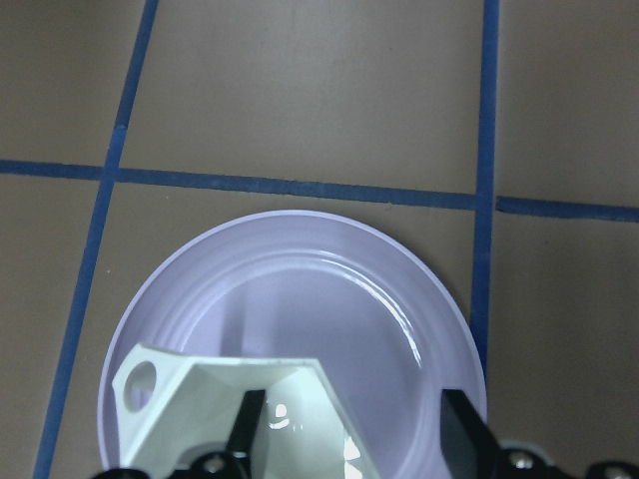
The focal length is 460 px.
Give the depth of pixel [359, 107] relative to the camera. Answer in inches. 11.8in
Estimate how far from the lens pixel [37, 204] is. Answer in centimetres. 30.6cm
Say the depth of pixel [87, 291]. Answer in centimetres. 28.9cm
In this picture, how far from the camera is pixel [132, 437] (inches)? 6.4in
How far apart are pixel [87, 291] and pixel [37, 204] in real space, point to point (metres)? 0.072m
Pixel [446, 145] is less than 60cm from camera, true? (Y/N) Y
